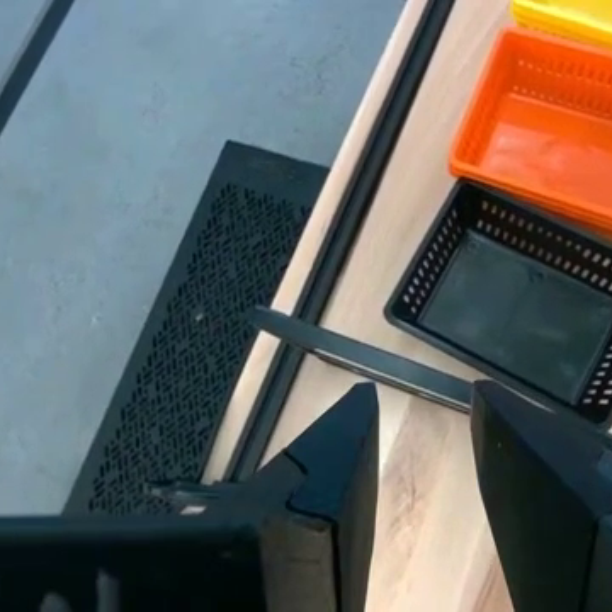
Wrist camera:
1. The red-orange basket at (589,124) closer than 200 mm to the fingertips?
Nope.
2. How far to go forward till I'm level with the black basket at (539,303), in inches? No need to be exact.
About 11 in.
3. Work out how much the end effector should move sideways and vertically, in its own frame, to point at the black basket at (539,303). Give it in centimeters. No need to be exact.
Right 11 cm, down 8 cm.
